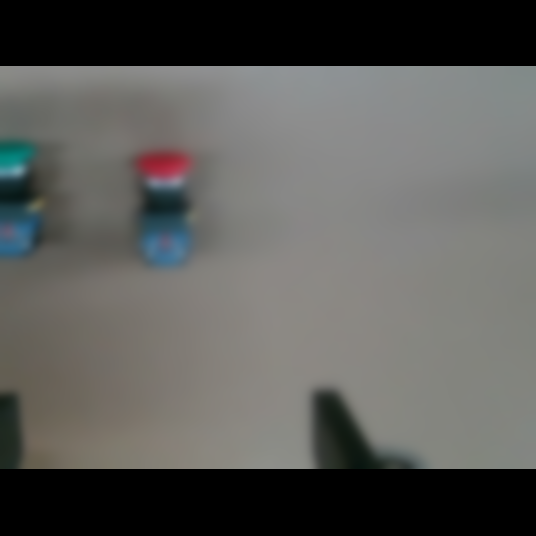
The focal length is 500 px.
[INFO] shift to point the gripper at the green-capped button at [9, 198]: 12.3 centimeters left and 5.2 centimeters up
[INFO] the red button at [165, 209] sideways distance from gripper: 1.1 centimeters left
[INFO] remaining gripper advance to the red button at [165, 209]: 20.1 centimeters
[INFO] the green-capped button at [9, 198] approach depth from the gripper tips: 20.1 centimeters
